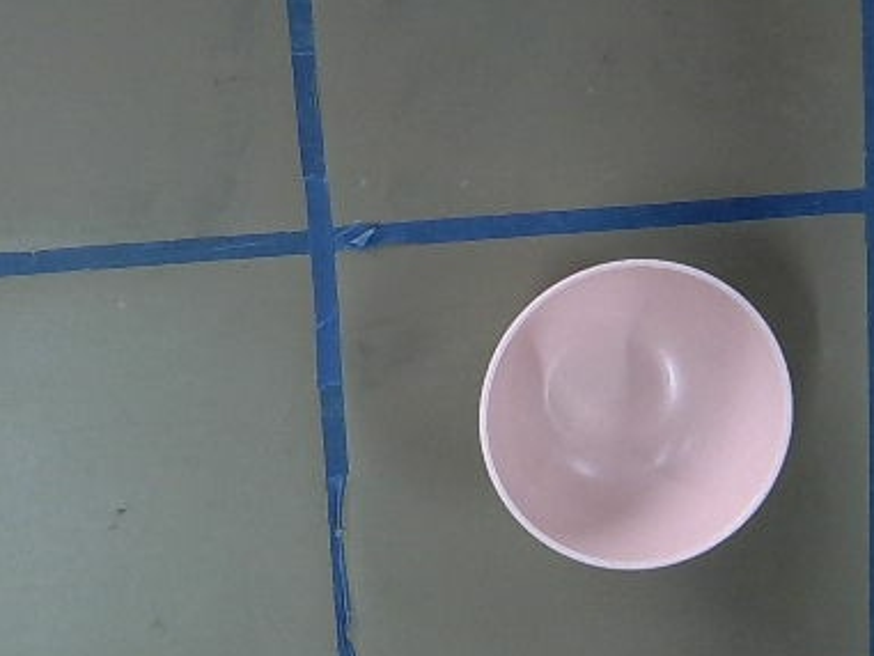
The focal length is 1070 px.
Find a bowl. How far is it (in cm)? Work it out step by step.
Location: (638, 393)
Endpoints: (480, 414), (790, 414)
Size in the image = 790 - 480 = 310 px
Real size ≈ 11.7 cm
Distance from the camera = focal length · real size / size in the image = 1070 · 11.7 / 310 = 40.4 cm
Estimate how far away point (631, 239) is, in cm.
44.5
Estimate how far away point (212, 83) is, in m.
0.428
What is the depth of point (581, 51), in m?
0.432
